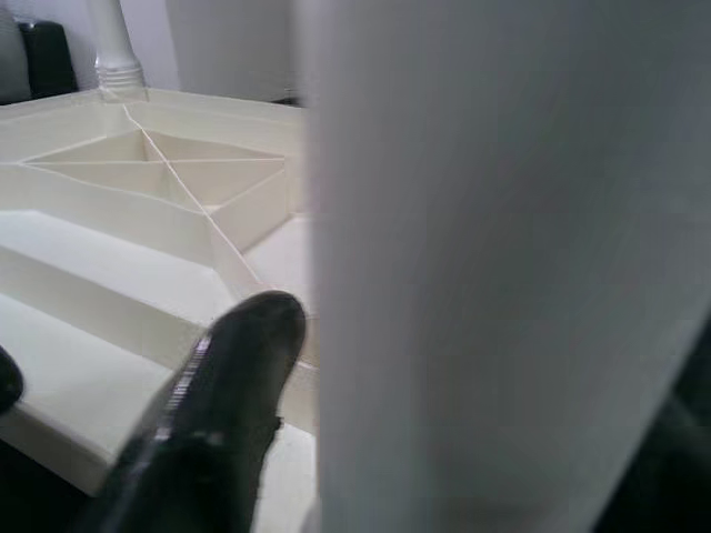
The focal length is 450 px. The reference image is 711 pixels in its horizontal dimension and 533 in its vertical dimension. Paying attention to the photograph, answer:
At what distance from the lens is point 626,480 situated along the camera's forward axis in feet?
0.192

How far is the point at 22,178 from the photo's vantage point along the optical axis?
0.857 ft

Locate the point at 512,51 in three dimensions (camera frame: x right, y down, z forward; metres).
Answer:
(0.015, -0.020, 0.043)

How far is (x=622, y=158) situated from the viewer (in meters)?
0.045

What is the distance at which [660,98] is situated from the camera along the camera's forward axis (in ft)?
0.142

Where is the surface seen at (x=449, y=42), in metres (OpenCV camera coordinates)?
(0.009, -0.022, 0.045)

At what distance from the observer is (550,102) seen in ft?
0.142

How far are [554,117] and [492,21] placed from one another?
1.1 cm

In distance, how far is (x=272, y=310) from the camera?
87 mm

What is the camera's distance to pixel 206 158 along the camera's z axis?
11.59 inches

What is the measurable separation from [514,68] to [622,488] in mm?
54

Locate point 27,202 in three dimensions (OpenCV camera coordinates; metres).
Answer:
(-0.187, -0.033, 0.255)

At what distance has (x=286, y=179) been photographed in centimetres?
26.9

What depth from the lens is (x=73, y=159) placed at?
286 mm

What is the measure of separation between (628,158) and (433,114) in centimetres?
2.0
